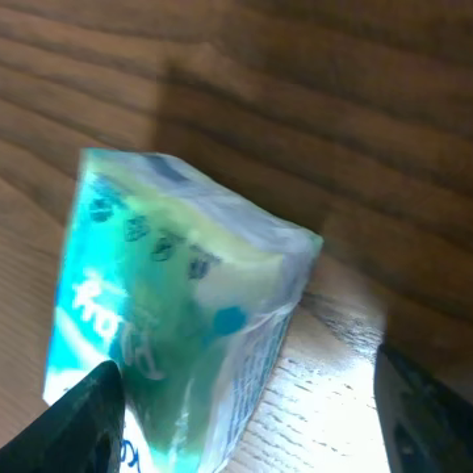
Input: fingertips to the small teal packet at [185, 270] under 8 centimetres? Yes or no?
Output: Yes.
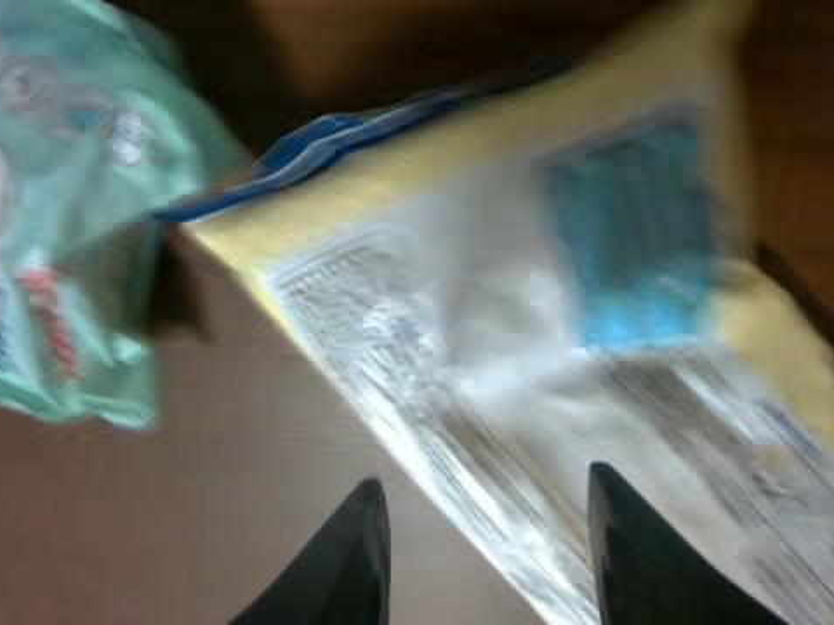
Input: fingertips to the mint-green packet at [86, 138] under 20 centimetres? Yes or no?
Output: Yes.
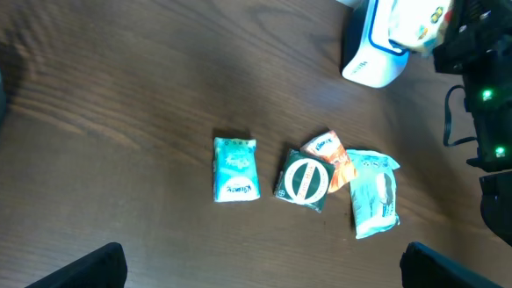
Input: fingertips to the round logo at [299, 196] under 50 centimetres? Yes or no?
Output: Yes.
